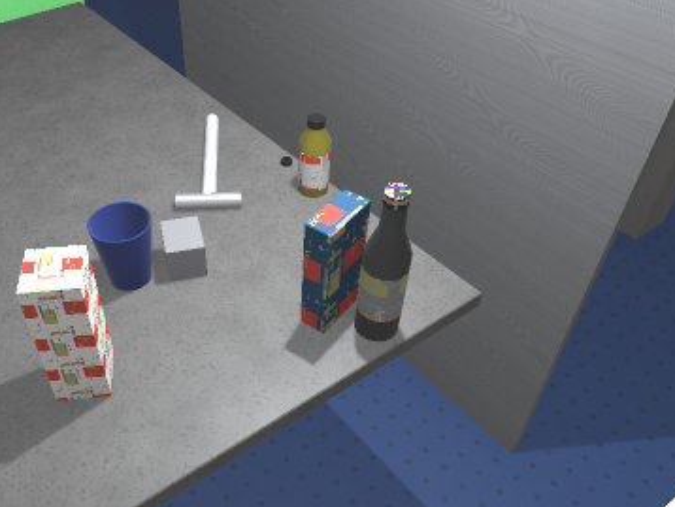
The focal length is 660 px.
The cup at (127, 255) lies at roughly 88.3 centimetres from the camera.
In this photo, of the block at (183, 247) and the spot at pixel (210, 170), the more distant one is the spot at pixel (210, 170).
From the camera's viewpoint, the farther of the bottle at (385, 268) and the spot at pixel (349, 302) is the spot at pixel (349, 302).
The estimated distance from the spot at pixel (383, 255) to the block at (183, 247) is 30.4 centimetres.
The estimated depth of the spot at pixel (2, 51) from the camera is 150.4 centimetres.
The spot at pixel (149, 225) sits 89.0 centimetres from the camera.
The depth of the spot at pixel (217, 140) is 123.0 centimetres.
